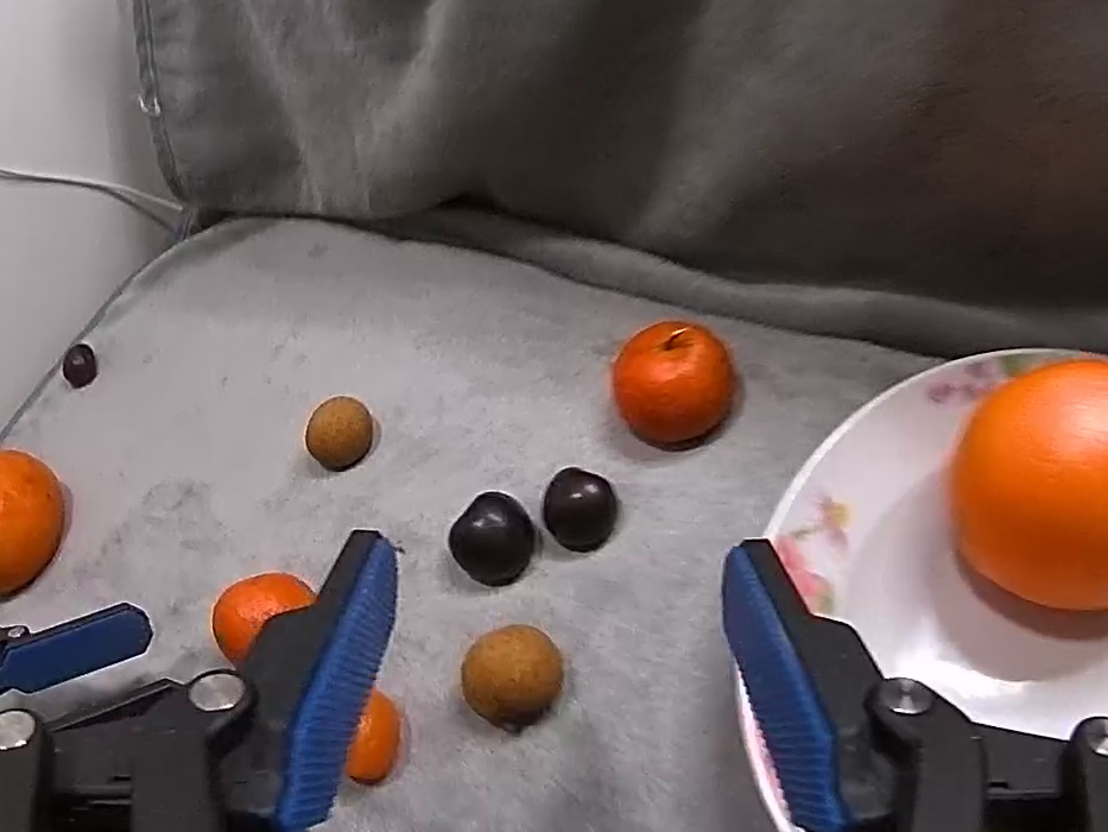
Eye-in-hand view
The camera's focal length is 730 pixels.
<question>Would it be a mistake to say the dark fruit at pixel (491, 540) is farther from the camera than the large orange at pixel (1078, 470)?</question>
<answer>No</answer>
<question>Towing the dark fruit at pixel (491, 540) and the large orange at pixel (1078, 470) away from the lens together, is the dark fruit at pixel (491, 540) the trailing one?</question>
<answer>No</answer>
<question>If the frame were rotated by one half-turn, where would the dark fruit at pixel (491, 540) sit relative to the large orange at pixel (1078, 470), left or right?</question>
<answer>Right</answer>
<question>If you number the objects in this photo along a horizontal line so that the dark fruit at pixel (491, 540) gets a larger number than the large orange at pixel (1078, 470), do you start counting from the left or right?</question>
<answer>Right</answer>
